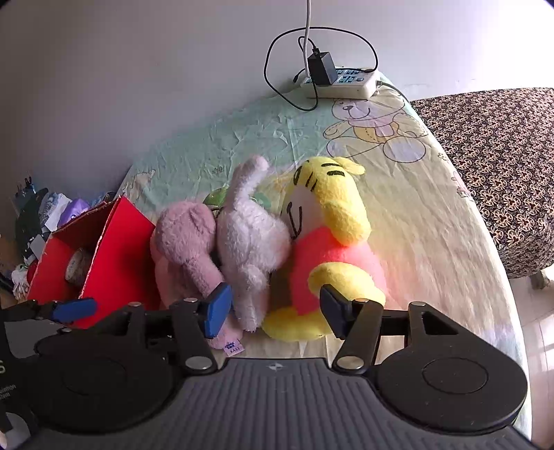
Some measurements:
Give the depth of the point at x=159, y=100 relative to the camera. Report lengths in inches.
22.6 in

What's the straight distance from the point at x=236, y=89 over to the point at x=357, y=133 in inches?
13.6 in

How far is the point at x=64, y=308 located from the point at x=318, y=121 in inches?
18.5 in

